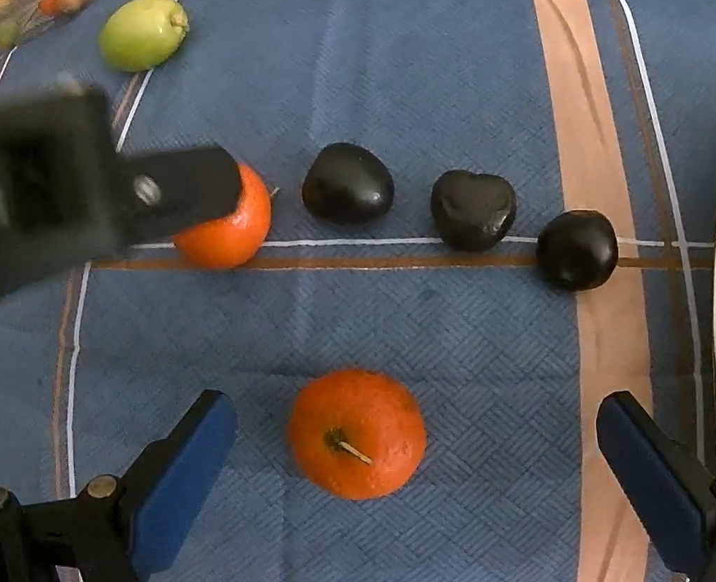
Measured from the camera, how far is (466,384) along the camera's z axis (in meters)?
0.12

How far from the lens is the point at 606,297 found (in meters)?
0.12

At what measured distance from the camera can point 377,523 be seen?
4.64 inches

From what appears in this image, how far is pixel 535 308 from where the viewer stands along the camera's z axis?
0.12 meters

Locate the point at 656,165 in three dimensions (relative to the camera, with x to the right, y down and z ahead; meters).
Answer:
(0.108, -0.046, 0.126)

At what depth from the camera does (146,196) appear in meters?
0.08

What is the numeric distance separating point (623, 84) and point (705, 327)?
9.9 cm

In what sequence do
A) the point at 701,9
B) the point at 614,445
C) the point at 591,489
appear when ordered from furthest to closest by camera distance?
the point at 701,9, the point at 591,489, the point at 614,445

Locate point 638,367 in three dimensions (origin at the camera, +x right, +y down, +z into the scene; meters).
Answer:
(0.087, 0.025, 0.114)

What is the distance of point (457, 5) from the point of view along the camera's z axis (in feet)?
0.50

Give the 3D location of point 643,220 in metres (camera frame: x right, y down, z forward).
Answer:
(0.097, -0.024, 0.124)

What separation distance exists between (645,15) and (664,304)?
0.455ft

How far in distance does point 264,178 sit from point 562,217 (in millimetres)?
103

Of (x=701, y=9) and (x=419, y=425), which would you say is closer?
(x=419, y=425)

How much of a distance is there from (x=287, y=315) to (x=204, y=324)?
0.102 ft

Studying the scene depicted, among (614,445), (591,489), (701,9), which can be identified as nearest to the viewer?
(614,445)

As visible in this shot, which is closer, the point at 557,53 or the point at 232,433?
the point at 232,433

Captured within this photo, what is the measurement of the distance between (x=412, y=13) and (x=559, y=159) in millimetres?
91

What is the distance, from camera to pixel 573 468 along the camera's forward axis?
111 millimetres

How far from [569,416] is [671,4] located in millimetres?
204

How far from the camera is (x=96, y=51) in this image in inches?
7.87

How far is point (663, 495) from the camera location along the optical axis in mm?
64
